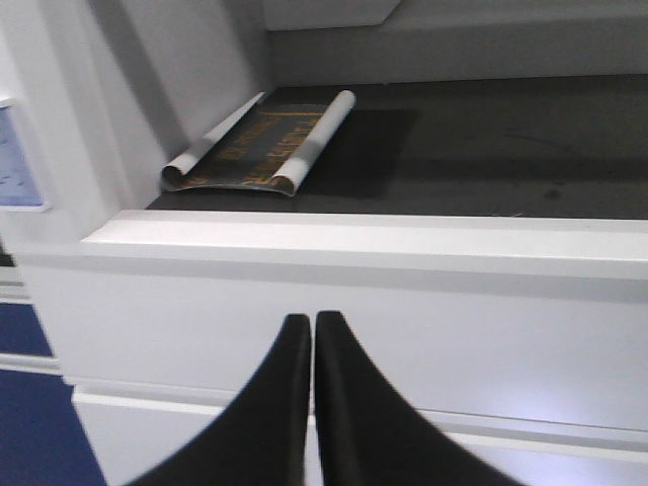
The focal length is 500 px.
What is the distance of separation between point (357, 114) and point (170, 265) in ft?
1.75

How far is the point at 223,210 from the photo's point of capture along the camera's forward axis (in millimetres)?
600

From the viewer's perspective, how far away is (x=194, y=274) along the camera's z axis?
0.53m

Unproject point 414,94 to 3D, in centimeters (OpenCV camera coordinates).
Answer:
(21.3, -26.3, 103.9)

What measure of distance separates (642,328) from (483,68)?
0.78m

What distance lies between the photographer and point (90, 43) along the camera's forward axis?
516mm

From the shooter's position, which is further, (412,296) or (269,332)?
(269,332)

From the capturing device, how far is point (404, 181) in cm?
64.2

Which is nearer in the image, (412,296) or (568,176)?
(412,296)

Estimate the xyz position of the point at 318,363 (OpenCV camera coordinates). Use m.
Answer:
(0.001, 0.028, 0.098)

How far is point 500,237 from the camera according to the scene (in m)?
0.46

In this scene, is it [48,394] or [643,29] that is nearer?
[48,394]

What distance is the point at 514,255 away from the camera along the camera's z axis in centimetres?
44.1

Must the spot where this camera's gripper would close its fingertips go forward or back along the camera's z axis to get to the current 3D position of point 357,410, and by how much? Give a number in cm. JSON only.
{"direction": "back", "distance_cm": 4.5}

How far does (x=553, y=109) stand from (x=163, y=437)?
0.81 m

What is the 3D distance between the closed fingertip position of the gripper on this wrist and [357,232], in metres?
0.37

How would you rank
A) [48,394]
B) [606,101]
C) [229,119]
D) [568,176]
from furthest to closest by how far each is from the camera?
[606,101] → [229,119] → [48,394] → [568,176]

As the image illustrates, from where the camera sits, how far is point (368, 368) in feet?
0.29

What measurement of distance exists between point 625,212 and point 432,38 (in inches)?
27.17

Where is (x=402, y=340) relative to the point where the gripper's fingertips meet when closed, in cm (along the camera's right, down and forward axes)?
(9.2, 9.3, 39.3)

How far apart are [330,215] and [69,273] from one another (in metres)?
0.30

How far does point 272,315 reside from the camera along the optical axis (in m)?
0.53

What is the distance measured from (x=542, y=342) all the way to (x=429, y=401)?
134mm

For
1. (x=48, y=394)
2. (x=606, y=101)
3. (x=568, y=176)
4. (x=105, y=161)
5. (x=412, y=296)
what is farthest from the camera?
(x=606, y=101)

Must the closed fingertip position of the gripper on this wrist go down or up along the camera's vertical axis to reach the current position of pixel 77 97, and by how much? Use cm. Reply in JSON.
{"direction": "up", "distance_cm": 15.2}

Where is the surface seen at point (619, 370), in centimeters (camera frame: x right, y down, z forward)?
(29.1, 14.1, 47.6)

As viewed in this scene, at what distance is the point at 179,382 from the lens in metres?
0.61
